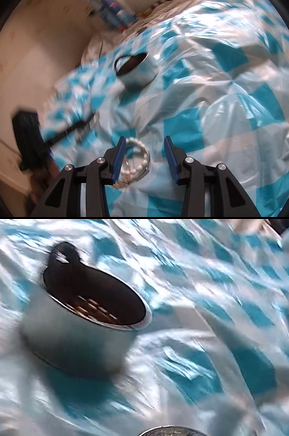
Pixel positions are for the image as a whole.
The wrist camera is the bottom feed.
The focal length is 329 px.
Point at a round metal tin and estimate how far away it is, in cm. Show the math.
Pixel: (84, 327)
Endpoints: (37, 290), (131, 347)
Size in the image = sqrt((131 - 37)^2 + (347 - 290)^2) = 110 px
True size: about 8.2 cm
Distance = focal length * true size / size in the image = 329 * 8.2 / 110 = 24.5 cm
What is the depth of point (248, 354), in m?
0.357
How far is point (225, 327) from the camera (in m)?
0.365
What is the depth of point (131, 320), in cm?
28.5
